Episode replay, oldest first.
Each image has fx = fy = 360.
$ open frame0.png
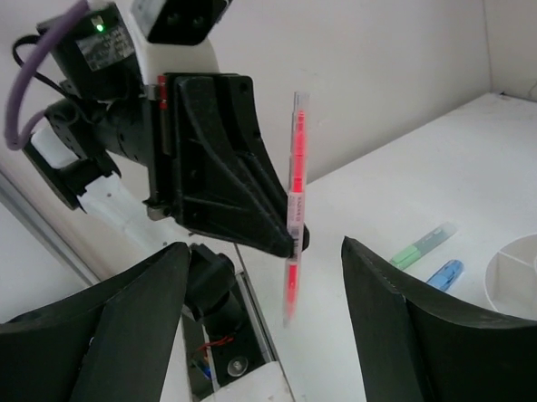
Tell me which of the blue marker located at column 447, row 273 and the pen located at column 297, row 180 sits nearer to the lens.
the pen
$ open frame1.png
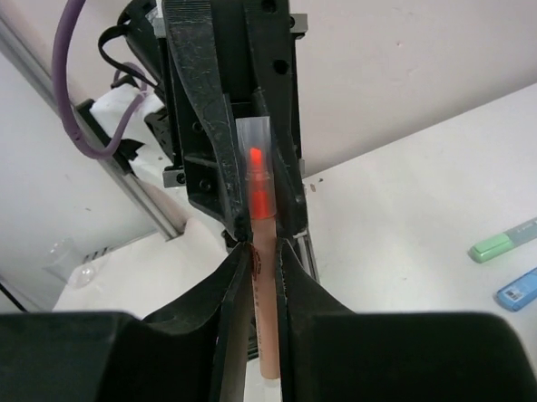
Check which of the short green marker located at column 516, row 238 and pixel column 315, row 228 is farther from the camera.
pixel column 315, row 228
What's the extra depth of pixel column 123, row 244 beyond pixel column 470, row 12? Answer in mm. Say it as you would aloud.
two hundred sixty-nine millimetres
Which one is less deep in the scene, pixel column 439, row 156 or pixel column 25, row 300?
pixel column 439, row 156
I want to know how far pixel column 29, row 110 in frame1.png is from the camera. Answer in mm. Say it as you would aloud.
six hundred eighty millimetres
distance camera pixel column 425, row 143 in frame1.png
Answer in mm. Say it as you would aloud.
six hundred seventy millimetres
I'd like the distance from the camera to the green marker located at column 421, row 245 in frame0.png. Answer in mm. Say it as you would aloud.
five hundred thirty-two millimetres
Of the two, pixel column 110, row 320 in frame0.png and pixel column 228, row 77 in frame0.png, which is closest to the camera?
pixel column 110, row 320 in frame0.png
